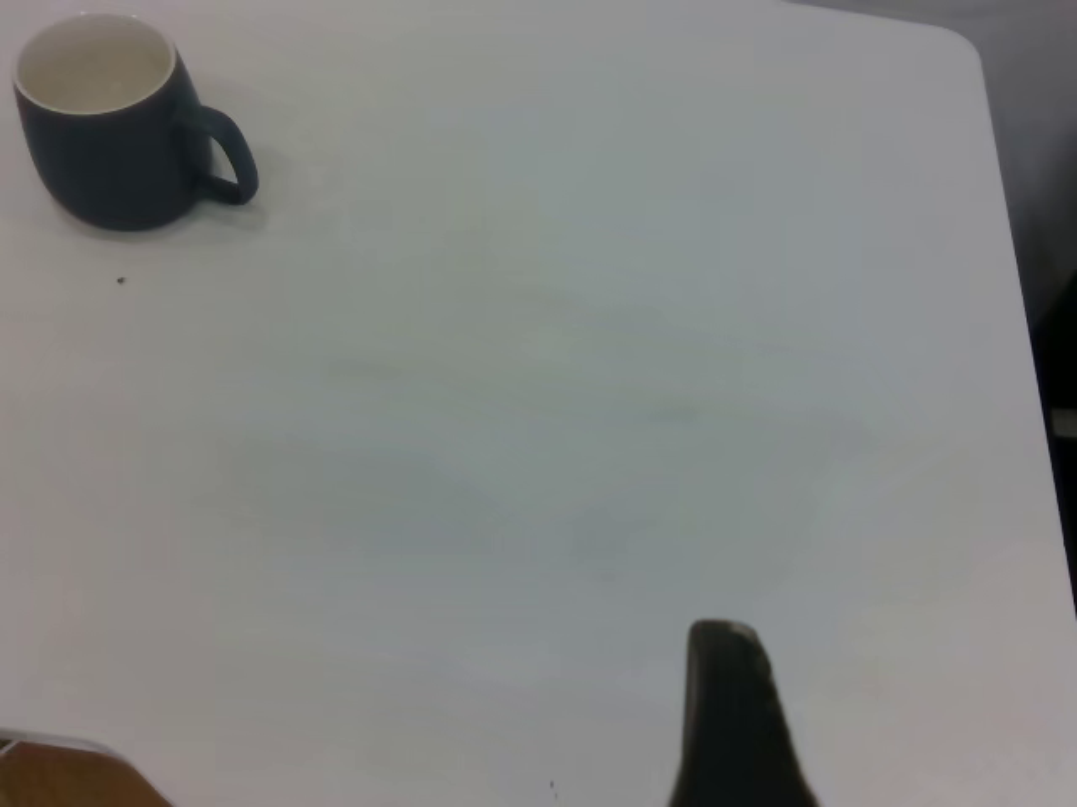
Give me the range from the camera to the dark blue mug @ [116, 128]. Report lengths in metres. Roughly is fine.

Maybe 0.52 m.

